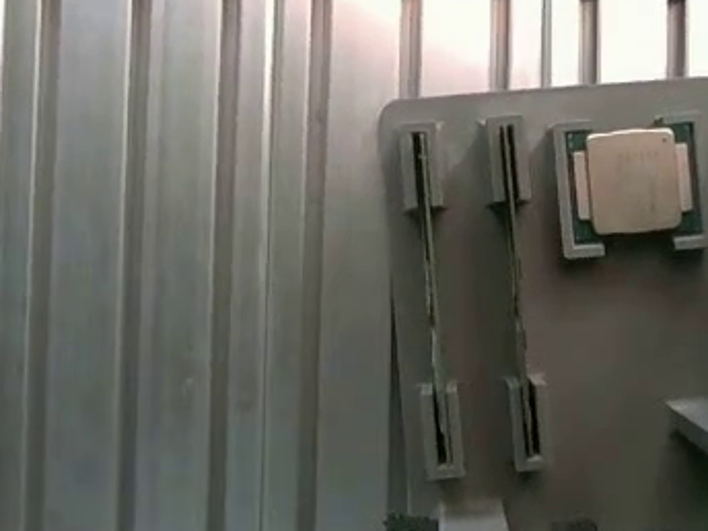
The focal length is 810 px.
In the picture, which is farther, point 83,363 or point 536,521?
point 83,363

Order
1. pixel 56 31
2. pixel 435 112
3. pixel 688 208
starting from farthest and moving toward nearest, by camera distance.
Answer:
1. pixel 56 31
2. pixel 435 112
3. pixel 688 208

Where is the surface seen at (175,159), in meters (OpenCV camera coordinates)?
(-0.077, -0.047, 0.367)

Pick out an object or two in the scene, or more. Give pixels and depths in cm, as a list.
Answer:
- ram (433, 330): 34.1 cm
- tray (622, 377): 34.3 cm

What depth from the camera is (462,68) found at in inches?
13.98

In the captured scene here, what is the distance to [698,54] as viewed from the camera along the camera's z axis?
34.5 cm

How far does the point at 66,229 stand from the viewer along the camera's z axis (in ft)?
1.218

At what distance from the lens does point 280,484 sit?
36.3cm

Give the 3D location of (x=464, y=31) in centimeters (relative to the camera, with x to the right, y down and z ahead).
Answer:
(4.9, -10.4, 35.5)

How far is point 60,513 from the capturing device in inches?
14.67

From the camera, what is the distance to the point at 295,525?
1.189 feet

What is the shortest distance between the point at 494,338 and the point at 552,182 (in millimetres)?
72

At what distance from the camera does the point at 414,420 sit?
35.0cm

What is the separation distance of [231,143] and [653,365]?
8.25 inches

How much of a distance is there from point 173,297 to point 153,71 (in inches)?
3.95

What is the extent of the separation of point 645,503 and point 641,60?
0.196 m

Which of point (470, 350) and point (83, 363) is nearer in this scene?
point (470, 350)

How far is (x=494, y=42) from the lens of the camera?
0.356m
